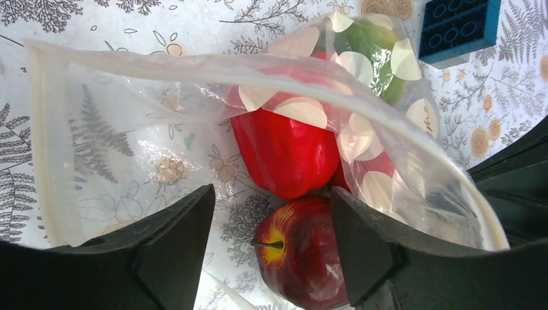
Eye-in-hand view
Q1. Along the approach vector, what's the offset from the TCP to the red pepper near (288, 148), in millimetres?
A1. approx. 22 mm

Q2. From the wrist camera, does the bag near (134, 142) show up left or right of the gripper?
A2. left

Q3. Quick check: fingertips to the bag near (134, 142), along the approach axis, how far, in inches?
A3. approx. 1.5 in

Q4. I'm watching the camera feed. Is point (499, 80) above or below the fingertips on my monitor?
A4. above

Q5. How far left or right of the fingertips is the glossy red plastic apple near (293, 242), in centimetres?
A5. 1.2 cm right

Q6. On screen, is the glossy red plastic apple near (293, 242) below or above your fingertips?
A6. below

